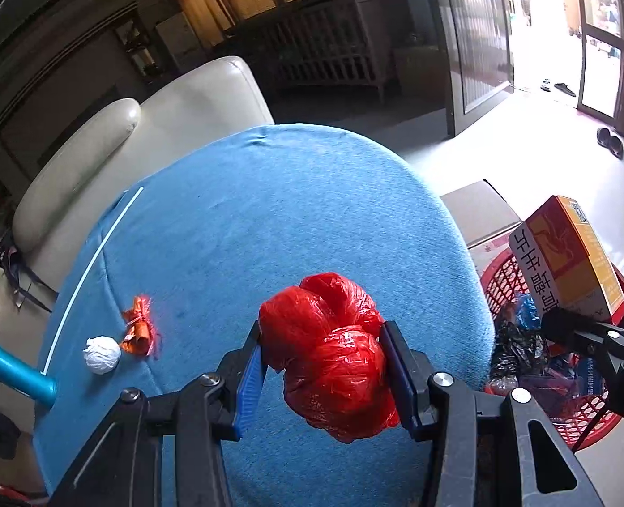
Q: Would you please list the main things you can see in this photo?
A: There is a black gripper, a red plastic bundle, a crumpled white ball, a twisted orange wrapper, a blue-covered surface, a pale padded seat, a red basket and an orange, yellow and white box.
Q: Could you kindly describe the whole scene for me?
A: A black two-fingered gripper has a crumpled red plastic bundle between its jaws, above a rounded surface covered in blue cloth. A white ball and a twisted orange wrapper lie on the left of the cloth, while a red basket of assorted items and a box are on the right. Behind them are a pale padded seat, a dim part of the room and a bright open doorway with footwear nearby.
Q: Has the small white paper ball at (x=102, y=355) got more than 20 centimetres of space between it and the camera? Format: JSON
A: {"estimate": true}
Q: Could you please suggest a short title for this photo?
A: Gripper Holding Red Plastic Bundle
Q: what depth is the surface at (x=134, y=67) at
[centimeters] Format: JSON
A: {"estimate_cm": 288.9}
